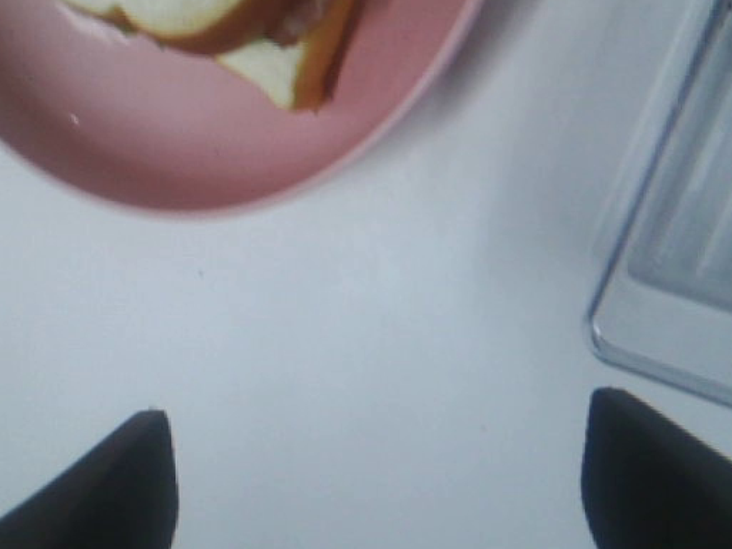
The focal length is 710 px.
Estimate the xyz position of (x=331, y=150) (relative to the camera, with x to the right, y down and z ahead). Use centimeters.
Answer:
(-1.0, -3.7, 21.1)

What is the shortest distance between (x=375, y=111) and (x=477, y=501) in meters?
0.137

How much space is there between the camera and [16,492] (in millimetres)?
325

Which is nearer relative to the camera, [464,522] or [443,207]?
[443,207]

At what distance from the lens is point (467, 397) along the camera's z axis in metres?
0.238

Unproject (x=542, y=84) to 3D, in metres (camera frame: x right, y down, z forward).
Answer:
(0.050, -0.054, 0.204)

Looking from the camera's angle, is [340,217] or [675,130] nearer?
[675,130]

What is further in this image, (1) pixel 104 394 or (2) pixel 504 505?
(1) pixel 104 394

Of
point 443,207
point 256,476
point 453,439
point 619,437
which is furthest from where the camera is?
point 256,476

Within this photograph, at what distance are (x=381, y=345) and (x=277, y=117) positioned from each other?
0.083m

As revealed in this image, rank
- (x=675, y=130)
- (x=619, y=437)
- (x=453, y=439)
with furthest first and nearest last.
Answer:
(x=453, y=439) > (x=675, y=130) > (x=619, y=437)

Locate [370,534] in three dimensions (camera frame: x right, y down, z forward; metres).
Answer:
(0.002, 0.096, 0.265)

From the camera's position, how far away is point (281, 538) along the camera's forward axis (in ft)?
0.917

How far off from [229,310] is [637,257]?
0.140 metres

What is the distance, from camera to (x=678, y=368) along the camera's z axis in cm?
21.3

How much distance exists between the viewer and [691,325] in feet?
0.682

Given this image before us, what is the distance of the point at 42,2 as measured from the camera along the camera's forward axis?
0.244m

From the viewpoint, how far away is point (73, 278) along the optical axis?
0.923 ft

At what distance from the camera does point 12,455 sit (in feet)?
1.049

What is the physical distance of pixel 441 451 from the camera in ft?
0.808

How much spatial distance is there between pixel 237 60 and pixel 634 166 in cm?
11.7

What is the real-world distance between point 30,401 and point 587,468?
26.2 cm

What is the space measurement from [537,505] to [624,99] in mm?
133
